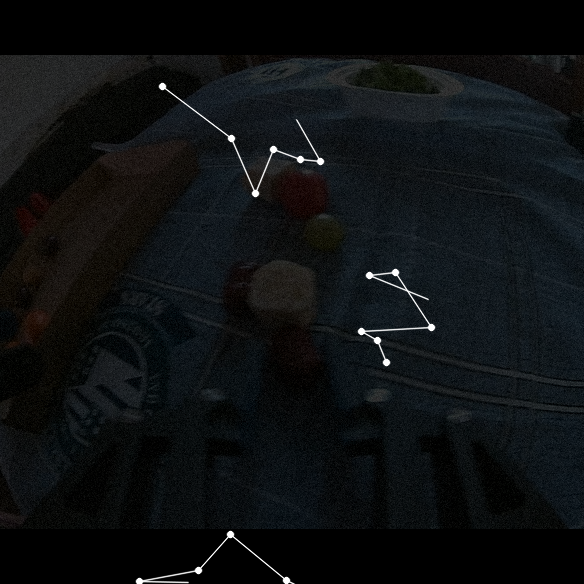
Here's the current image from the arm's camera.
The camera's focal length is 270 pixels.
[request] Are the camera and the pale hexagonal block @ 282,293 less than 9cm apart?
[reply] Nope.
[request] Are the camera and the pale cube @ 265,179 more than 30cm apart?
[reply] Nope.
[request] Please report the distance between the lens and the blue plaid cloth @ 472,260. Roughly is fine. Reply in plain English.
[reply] The blue plaid cloth @ 472,260 appears at a camera distance of 13cm.
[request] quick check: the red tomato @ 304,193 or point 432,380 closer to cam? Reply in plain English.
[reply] Weighing the red tomato @ 304,193 against point 432,380 for camera distance, the nearer is point 432,380.
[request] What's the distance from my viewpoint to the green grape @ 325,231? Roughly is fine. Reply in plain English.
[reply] The camera's distance to the green grape @ 325,231 comes out to 15cm.
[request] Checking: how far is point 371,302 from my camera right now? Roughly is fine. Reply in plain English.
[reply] Measured from the camera, point 371,302 is 13cm away.
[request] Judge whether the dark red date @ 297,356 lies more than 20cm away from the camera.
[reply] Nope.
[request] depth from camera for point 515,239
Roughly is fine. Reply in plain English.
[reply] Looking through the camera, point 515,239 is about 13cm away.
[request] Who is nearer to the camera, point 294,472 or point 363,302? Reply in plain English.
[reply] Of the two, point 294,472 and point 363,302, the one nearest the camera is point 294,472.
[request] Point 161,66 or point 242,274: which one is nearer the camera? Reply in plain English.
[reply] Between point 161,66 and point 242,274, the one that comes first in depth is point 242,274.
